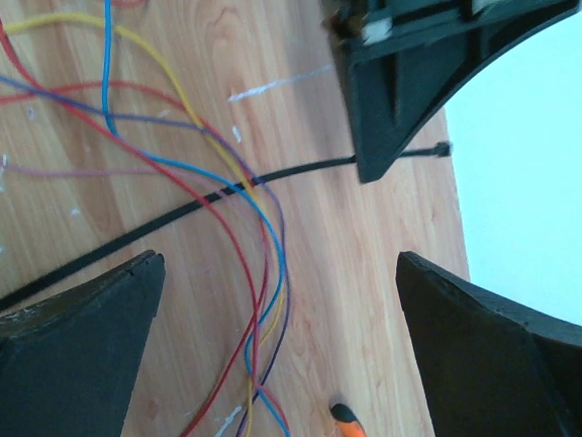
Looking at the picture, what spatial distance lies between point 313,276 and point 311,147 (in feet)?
0.293

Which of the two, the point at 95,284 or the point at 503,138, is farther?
the point at 503,138

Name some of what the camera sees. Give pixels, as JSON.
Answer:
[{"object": "wires", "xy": [271, 221]}]

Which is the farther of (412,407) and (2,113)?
(412,407)

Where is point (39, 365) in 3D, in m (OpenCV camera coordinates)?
(-0.048, 0.028, 0.074)

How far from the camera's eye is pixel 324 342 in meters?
0.276

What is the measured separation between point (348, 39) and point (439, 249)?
33.6cm

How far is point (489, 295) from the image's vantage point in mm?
102

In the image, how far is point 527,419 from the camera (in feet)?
0.244

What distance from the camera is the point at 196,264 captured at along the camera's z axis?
0.196m

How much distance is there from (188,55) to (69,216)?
0.101 metres

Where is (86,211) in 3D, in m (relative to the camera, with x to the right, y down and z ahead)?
(-0.083, -0.003, 0.156)

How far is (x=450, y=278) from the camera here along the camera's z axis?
0.372ft

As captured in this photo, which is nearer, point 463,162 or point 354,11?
point 354,11

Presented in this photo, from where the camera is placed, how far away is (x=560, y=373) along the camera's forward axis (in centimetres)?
6.5

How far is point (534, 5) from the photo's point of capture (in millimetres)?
150

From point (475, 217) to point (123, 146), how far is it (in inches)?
18.36

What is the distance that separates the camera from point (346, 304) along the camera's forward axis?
0.977 feet
